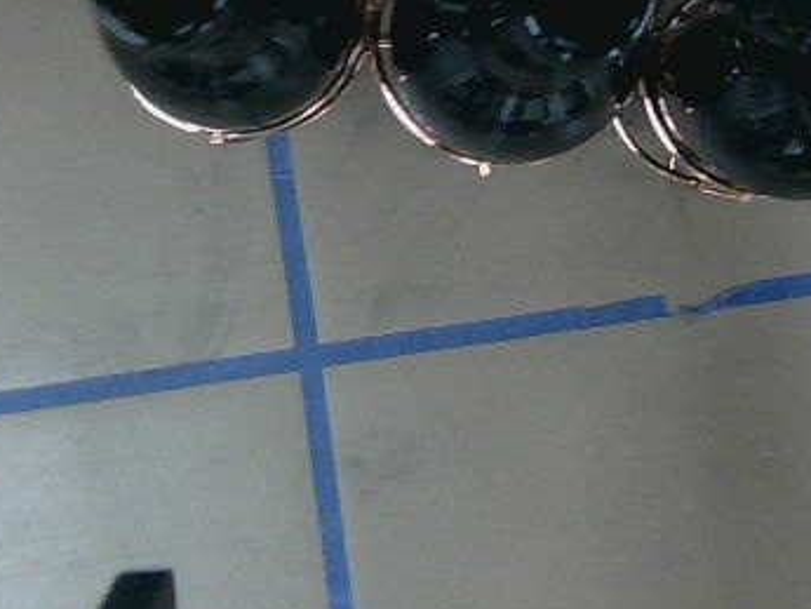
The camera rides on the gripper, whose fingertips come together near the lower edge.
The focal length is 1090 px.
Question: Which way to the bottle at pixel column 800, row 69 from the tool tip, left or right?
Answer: Right

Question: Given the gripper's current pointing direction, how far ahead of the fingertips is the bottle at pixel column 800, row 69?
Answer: 0.125 meters

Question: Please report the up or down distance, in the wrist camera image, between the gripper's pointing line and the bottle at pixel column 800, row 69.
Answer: 0.077 meters up

